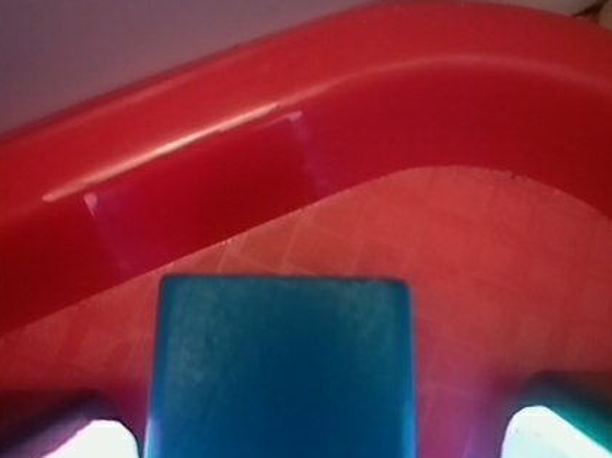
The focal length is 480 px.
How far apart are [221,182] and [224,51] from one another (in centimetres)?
1.7

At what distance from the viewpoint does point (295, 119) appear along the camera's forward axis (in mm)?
61

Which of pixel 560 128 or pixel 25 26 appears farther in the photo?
pixel 560 128

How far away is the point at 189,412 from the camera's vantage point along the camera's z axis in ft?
0.18

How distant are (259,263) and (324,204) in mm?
13

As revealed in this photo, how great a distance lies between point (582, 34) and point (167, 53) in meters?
0.06

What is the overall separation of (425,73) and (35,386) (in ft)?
0.22

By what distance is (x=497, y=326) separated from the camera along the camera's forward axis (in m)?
0.07

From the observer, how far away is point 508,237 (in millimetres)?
72

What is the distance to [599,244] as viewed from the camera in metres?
0.07

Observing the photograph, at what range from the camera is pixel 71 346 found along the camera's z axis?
0.07m

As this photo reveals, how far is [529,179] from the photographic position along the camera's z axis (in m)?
0.07

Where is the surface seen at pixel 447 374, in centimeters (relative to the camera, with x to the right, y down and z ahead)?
(2.0, 2.0, 6.7)

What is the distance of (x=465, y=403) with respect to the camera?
0.216ft

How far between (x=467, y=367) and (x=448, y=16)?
0.158 feet

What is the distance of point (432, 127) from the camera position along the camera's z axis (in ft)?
0.23

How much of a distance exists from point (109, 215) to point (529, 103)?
0.191 feet

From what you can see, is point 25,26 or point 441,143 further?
point 441,143

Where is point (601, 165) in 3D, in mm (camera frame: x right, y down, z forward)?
(43, -9, 69)

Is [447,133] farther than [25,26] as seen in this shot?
Yes

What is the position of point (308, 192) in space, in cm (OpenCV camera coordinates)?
(0.0, -0.5, 7.1)
